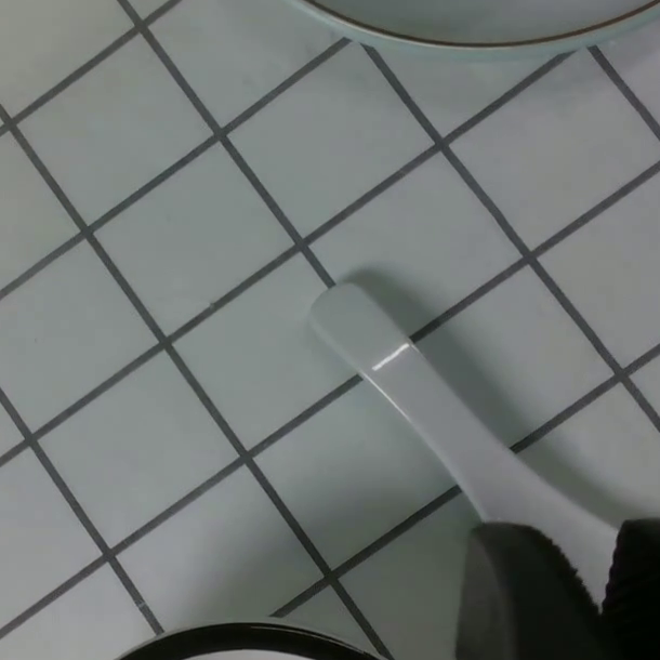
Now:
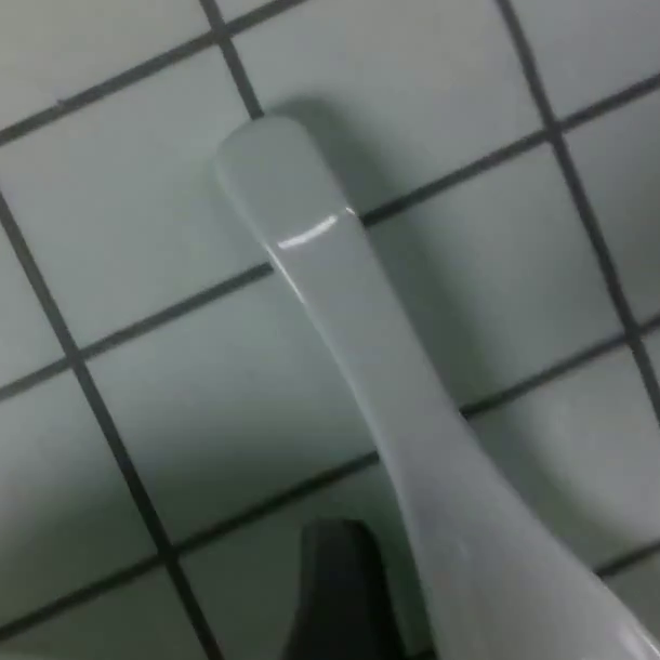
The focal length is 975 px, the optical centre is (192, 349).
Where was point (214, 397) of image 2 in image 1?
[341, 467]
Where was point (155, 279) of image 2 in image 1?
[287, 398]
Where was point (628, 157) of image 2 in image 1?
[582, 262]
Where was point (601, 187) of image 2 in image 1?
[569, 284]
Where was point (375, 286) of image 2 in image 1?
[431, 375]
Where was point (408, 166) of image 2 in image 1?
[436, 298]
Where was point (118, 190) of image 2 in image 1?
[254, 348]
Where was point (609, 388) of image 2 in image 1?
[615, 414]
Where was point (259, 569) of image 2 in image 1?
[397, 581]
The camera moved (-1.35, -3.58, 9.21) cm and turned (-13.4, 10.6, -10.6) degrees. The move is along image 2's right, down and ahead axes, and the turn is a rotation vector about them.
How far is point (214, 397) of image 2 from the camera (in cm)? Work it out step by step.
Same point in image 1: (341, 467)
Lens distortion: small
With the camera's turn undone = (341, 467) rotated by (13.4, -10.6, 10.6) degrees = (157, 247)
Parallax in y = 247 - 397 = -150 px
Pixels from centre = 247 - 349 = -102 px
Depth = (focal length · move down - pixels from centre · move ahead) / parallax = (975 · (-3.58) - (-102) · 9.21) / (-150) = (-3490.5 - (-939.42)) / (-150) = -2551.08 / (-150) = 17.0 cm
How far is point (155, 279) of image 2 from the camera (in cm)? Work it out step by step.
Same point in image 1: (287, 398)
Lens distortion: small
With the camera's turn undone = (287, 398) rotated by (13.4, -10.6, 10.6) degrees = (117, 169)
Parallax in y = 169 - 279 = -110 px
Pixels from centre = 169 - 349 = -180 px
Depth = (focal length · move down - pixels from centre · move ahead) / parallax = (975 · (-3.58) - (-180) · 9.21) / (-110) = (-3490.5 - (-1657.8)) / (-110) = -1832.7 / (-110) = 16.7 cm
